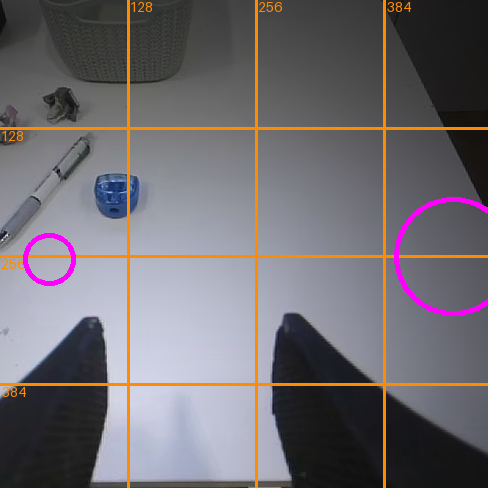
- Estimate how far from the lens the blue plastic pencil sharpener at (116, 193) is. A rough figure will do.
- 16 inches.
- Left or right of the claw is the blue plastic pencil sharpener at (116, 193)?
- Left, judging by the image.
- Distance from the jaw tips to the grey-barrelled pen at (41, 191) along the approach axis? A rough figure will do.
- Approximately 12 inches.
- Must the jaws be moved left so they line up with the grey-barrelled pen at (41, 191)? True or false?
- true
